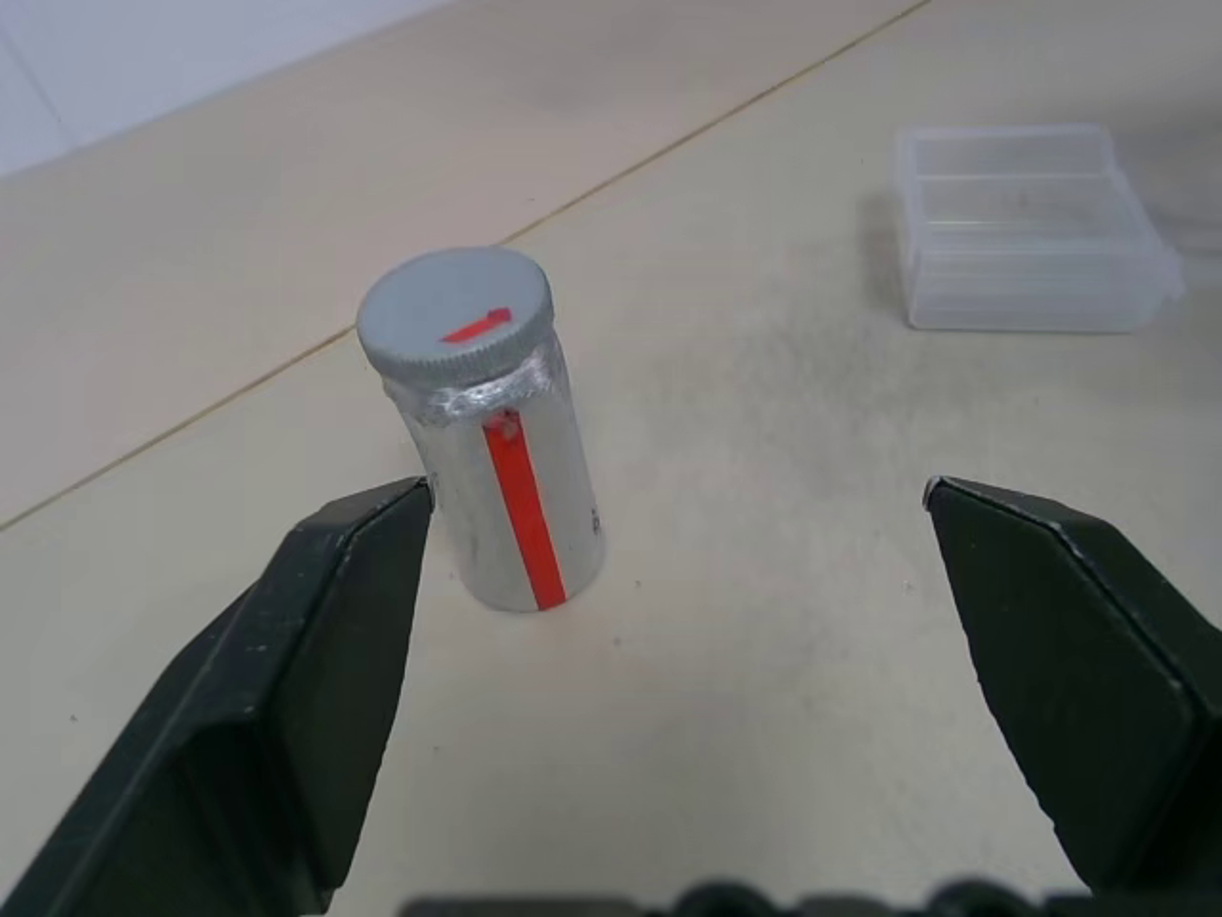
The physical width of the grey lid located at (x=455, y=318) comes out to 4.8 cm.
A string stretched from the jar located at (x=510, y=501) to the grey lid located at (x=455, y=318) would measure 5.4 cm.
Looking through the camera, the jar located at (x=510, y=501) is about 21.0 cm away.
